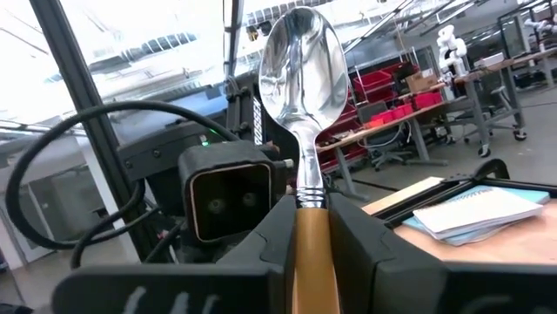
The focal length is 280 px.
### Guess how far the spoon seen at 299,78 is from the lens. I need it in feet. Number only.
0.4

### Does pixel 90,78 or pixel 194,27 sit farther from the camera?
pixel 194,27

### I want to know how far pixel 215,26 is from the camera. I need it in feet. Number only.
13.4

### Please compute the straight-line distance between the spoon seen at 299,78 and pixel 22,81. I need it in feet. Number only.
15.5

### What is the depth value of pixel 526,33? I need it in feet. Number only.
12.2

